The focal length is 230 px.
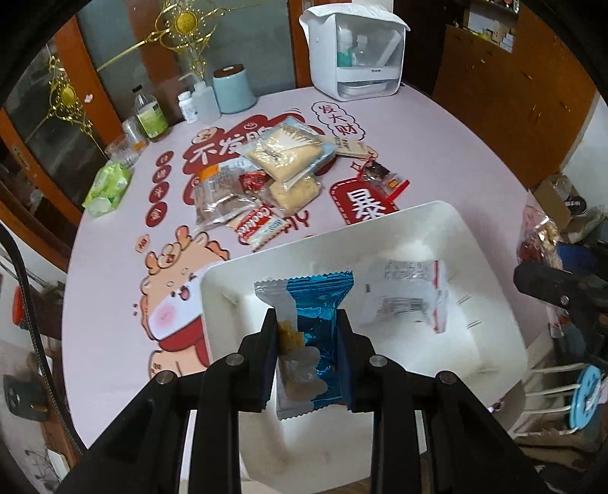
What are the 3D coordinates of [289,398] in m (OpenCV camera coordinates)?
(-0.006, 0.069, 0.100)

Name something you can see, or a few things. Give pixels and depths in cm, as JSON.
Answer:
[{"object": "green tissue pack", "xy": [108, 186], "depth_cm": 40.6}, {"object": "blue foil snack packet", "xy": [323, 296], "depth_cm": 10.8}, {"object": "white wrapper", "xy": [402, 300], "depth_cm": 23.7}, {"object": "white tray", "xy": [418, 212], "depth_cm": 25.6}]

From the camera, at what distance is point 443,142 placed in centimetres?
44.1

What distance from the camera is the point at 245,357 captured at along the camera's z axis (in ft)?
0.258

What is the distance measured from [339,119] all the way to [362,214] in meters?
0.303

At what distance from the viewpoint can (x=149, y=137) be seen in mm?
508

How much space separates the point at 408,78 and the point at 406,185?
3.147m

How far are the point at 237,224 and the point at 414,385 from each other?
32.1 centimetres

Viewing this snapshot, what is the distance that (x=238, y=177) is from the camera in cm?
38.4

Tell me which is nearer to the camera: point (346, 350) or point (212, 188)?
point (346, 350)

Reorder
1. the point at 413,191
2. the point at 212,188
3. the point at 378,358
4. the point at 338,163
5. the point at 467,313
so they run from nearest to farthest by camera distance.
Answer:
the point at 378,358 → the point at 467,313 → the point at 212,188 → the point at 413,191 → the point at 338,163

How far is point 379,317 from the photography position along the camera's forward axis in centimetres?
26.5

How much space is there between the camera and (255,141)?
368 mm

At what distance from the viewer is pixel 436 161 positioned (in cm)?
40.7

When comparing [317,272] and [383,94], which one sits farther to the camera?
[383,94]

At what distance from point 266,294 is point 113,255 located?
1.410 feet

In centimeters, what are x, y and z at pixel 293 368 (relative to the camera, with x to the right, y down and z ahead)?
(-0.4, 5.1, 10.0)

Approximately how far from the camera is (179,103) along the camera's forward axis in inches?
21.21
